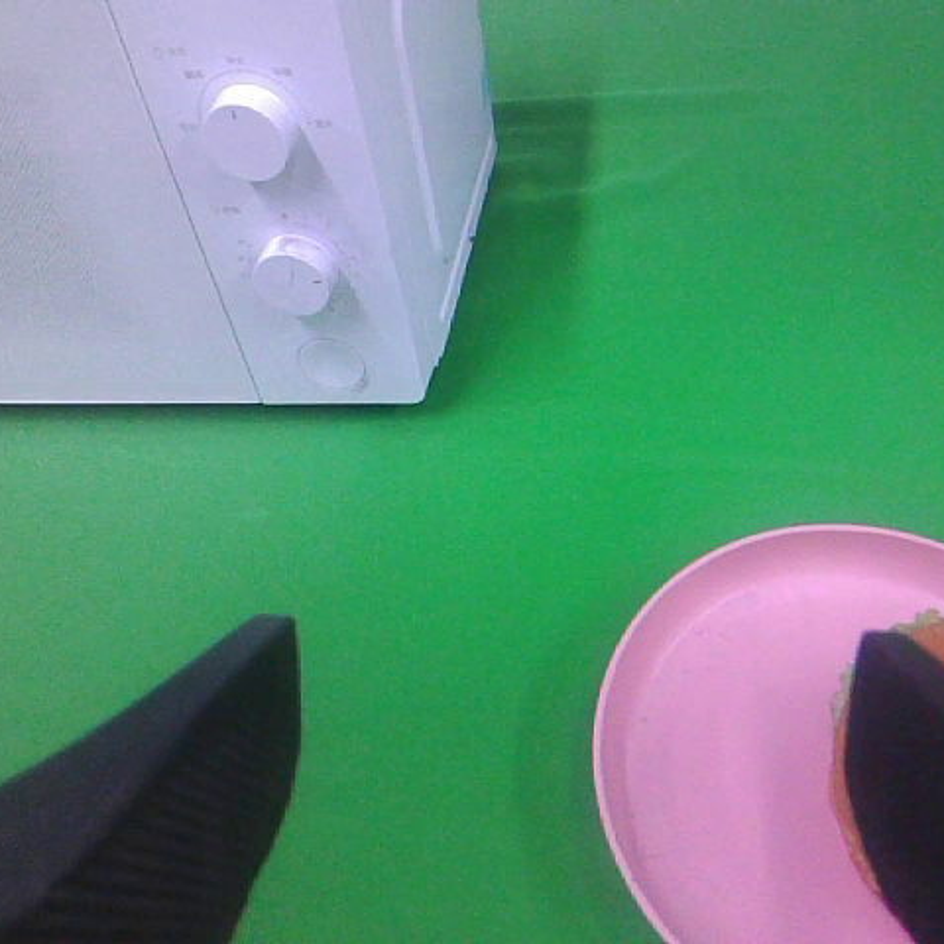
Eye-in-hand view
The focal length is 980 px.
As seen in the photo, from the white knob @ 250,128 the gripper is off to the right.
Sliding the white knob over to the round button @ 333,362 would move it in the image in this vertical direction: down.
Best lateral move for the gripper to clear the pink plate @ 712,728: left.
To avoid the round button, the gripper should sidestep right.
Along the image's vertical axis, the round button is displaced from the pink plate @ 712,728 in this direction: up.
